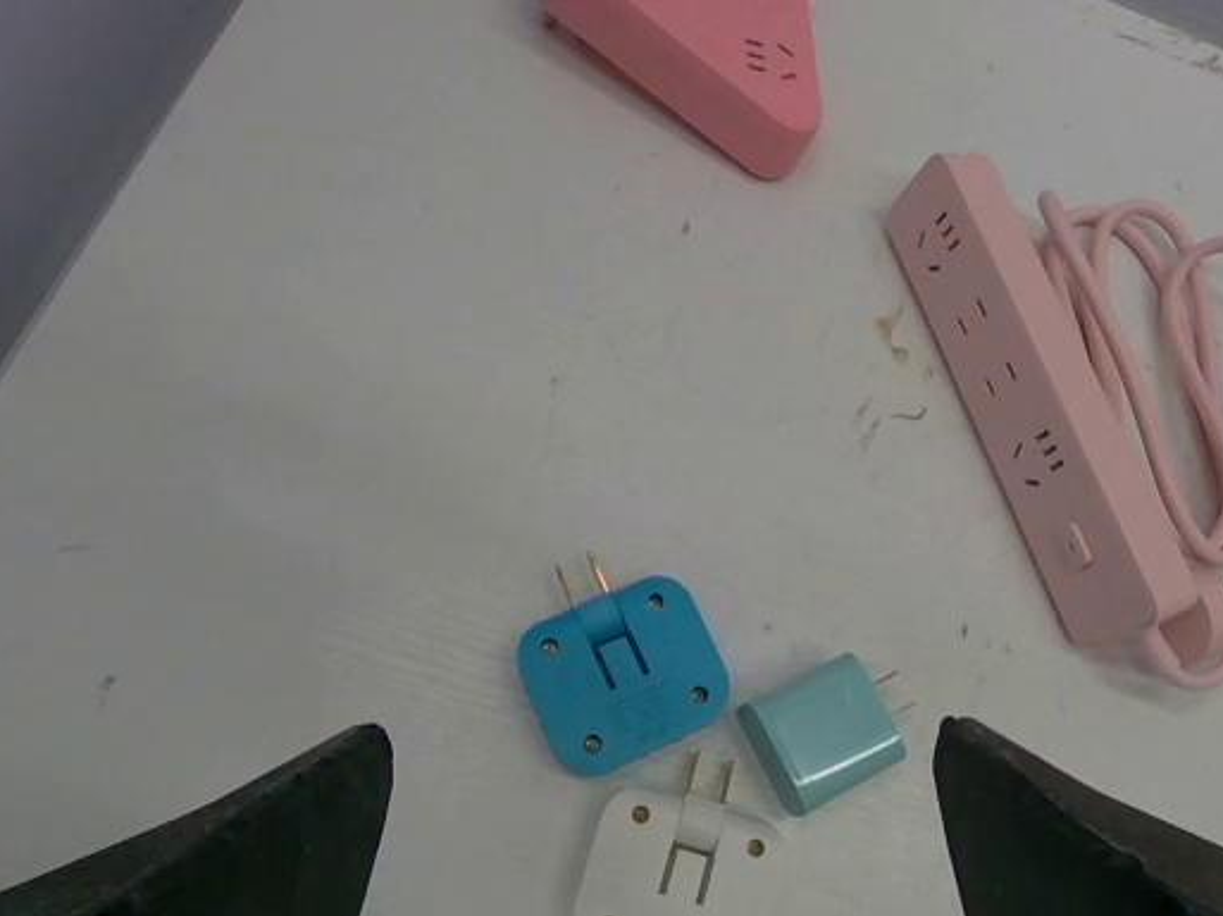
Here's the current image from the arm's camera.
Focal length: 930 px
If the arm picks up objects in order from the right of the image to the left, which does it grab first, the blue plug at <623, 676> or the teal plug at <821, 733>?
the teal plug

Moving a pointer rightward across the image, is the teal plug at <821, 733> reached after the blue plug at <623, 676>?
yes

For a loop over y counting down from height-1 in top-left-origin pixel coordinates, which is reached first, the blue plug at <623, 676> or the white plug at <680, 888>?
the white plug

